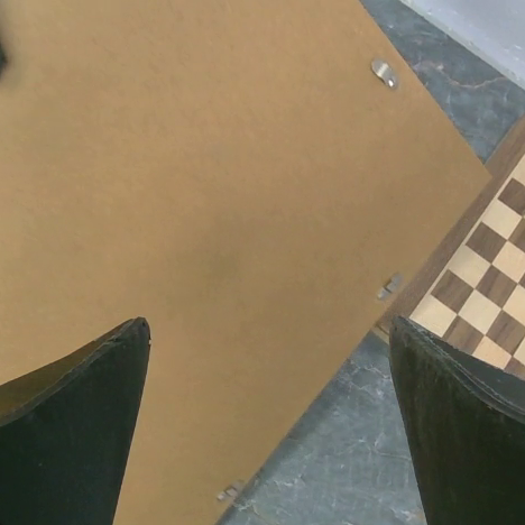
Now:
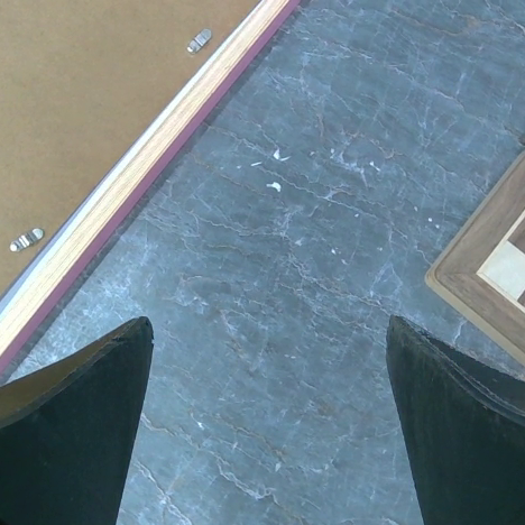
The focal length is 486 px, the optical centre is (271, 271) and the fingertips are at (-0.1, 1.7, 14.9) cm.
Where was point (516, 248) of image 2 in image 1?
[437, 300]
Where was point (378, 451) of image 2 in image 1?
[337, 466]
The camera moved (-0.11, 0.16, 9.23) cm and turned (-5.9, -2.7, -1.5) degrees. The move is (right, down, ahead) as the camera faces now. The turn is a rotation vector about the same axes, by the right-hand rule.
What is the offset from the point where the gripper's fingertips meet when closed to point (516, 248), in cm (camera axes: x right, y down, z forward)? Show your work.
Match in image 1: (437, 300)
Lens distortion: small
With the camera's turn undone = (437, 300) rotated by (5.9, 2.7, 1.5) degrees = (463, 255)
Disparity in x = 463 - 516 = -53 px
Pixels from centre = 463 - 271 = 192 px
Depth = (focal length * move right - pixels from centre * move ahead) / disparity = (486 * (-0.11) - 192 * 9.23) / (-53) = (-53.46 - 1772.16) / (-53) = -1825.62 / (-53) = 34.4 cm
Right of the camera = (x - centre x) * depth / focal length = (516 - 271) * 34.4 / 486 = 17.3 cm
Down from the camera = (y - centre y) * depth / focal length = (248 - 271) * 34.4 / 486 = -1.6 cm
From the fingertips = (right, down, depth) - fingertips = (17.3, -1.6, 34.4) - (-0.1, 1.7, 14.9) = (17.4, -3.3, 19.5) cm
Between the fingers? no
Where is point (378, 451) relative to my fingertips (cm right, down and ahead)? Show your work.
Match in image 1: (337, 466)
Lens distortion: small
With the camera's turn undone = (337, 466) rotated by (5.9, 2.7, 1.5) degrees = (353, 413)
Disparity in y = 413 - 451 = -38 px
Pixels from centre = 413 - 271 = 142 px
Depth = (focal length * move down - pixels from centre * move ahead) / disparity = (486 * 0.16 - 142 * 9.23) / (-38) = (77.76 - 1310.66) / (-38) = -1232.9 / (-38) = 32.4 cm
Right of the camera = (x - centre x) * depth / focal length = (378 - 271) * 32.4 / 486 = 7.1 cm
Down from the camera = (y - centre y) * depth / focal length = (451 - 271) * 32.4 / 486 = 12.0 cm
From the fingertips = (right, down, depth) - fingertips = (7.1, 12.0, 32.4) - (-0.1, 1.7, 14.9) = (7.2, 10.3, 17.5) cm
Between the fingers? no
